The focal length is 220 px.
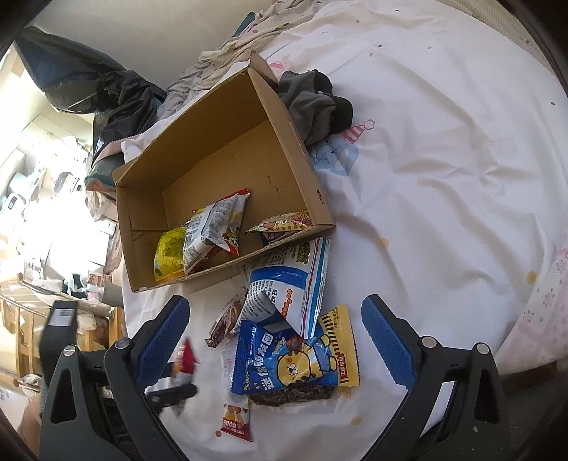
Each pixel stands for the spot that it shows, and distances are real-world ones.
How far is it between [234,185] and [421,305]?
0.271 metres

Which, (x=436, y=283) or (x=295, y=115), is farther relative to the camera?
(x=295, y=115)

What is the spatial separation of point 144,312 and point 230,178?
12.47 inches

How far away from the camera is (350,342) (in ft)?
0.532

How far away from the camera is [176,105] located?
86.4cm

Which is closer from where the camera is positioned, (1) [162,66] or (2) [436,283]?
(2) [436,283]

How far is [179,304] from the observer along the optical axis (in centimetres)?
9.6

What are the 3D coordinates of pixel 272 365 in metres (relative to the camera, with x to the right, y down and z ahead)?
(-0.003, 0.111, 0.165)

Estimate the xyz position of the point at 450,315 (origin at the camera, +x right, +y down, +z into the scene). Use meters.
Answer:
(0.149, 0.068, 0.133)

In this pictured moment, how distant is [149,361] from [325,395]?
0.548 ft

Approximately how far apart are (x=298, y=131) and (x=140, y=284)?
12.39 inches

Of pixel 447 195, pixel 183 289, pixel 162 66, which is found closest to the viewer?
pixel 447 195

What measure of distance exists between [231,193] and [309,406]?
284 millimetres

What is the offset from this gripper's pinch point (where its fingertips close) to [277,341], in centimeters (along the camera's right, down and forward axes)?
(0.1, 6.0, 5.6)

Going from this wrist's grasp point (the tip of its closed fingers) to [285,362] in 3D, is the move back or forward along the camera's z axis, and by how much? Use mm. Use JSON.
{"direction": "forward", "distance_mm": 37}

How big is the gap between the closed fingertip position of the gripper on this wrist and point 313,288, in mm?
69

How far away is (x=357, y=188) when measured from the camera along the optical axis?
22.9 centimetres

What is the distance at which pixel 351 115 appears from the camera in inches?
9.48

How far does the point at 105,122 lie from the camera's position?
0.635m

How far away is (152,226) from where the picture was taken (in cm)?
33.4

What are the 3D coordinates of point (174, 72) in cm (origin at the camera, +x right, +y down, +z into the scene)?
(-73.7, -120.0, 114.1)

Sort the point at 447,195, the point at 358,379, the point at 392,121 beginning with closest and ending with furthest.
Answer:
1. the point at 358,379
2. the point at 447,195
3. the point at 392,121

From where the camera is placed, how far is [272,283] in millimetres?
184

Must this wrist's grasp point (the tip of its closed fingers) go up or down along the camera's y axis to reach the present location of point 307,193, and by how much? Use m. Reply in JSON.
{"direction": "up", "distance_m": 0.069}

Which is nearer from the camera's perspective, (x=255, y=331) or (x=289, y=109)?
(x=255, y=331)

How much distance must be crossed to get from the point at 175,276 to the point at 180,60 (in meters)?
1.633

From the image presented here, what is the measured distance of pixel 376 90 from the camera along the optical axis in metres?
0.243
